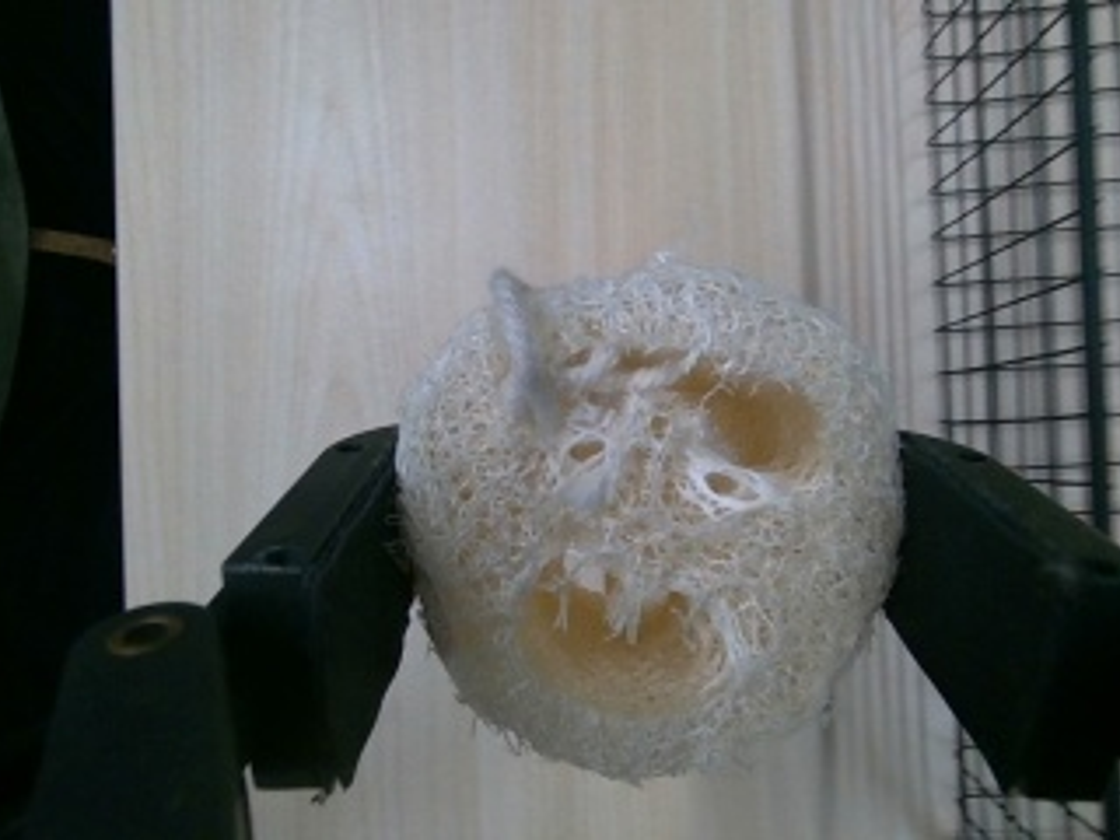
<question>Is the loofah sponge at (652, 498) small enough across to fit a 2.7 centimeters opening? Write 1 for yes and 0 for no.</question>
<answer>0</answer>
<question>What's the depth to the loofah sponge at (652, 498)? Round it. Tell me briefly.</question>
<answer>Close to 7 centimeters.</answer>
